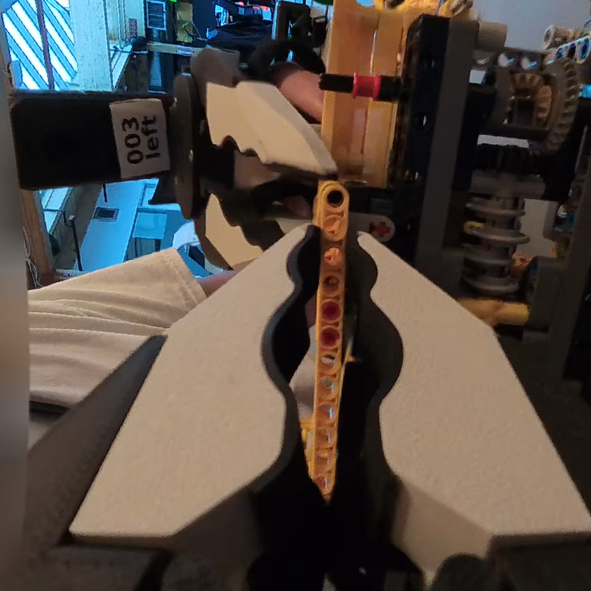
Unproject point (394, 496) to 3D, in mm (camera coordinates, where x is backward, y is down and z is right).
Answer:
(-69, 27, 14)

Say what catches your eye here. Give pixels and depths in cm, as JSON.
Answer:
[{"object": "long yellow holed beam", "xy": [330, 314], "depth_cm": 14.5}]

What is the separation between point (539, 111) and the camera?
147 millimetres

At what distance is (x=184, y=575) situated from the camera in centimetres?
6.0

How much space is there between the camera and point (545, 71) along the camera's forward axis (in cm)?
14.7

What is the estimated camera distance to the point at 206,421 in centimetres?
8.0

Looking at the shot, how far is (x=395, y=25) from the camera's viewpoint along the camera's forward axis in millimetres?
157

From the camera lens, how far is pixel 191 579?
0.06 metres

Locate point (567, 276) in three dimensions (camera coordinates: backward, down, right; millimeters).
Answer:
(-150, -6, 82)

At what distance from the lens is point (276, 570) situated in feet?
0.53

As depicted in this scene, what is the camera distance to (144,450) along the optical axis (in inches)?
3.02
